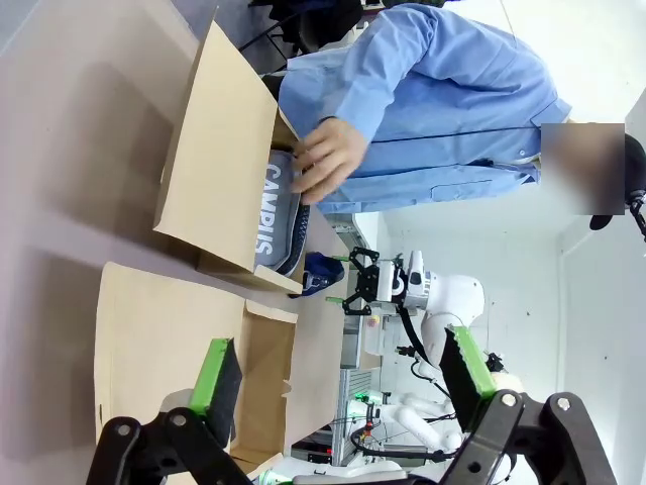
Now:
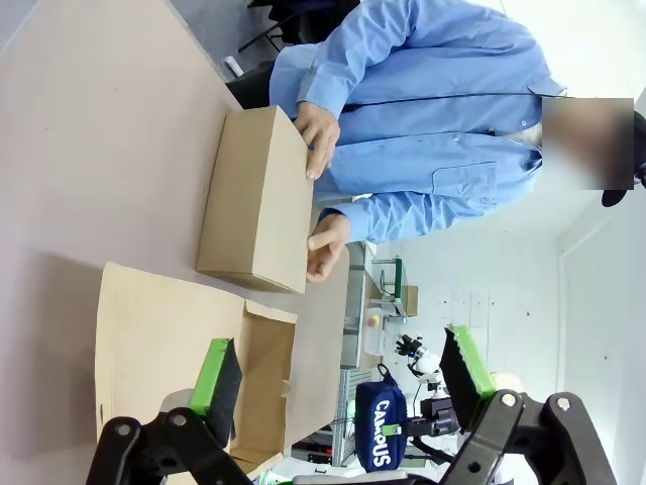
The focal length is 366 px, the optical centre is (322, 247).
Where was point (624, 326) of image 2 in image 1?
[624, 327]
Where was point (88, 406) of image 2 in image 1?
[87, 406]
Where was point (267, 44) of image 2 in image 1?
[268, 44]
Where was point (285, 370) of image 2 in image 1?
[285, 370]
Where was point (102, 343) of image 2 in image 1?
[102, 343]
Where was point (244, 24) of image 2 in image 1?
[245, 23]
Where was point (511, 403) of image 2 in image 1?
on the gripper
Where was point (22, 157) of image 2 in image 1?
[22, 156]
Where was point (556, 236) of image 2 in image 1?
[556, 236]
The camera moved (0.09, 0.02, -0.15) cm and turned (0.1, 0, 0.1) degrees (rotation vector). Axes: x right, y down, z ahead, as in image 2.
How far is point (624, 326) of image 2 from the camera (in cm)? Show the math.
Same point in image 1: (624, 327)
Lens distortion: too large to triangulate
Estimated depth ≈ 229.9 cm
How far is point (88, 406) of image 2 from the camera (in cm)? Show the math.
Same point in image 1: (87, 406)
Lens distortion: too large to triangulate
Estimated depth ≈ 28.1 cm
